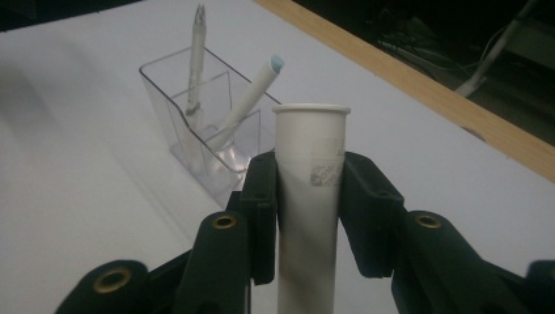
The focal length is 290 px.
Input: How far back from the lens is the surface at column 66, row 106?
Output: Somewhere near 34 cm.
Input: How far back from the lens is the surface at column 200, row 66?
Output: Somewhere near 25 cm.
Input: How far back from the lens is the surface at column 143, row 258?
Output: Somewhere near 24 cm.
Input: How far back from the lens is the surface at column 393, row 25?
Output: Somewhere near 192 cm.
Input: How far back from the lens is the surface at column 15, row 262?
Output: Somewhere near 23 cm.
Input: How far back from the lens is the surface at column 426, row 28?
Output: Somewhere near 200 cm.
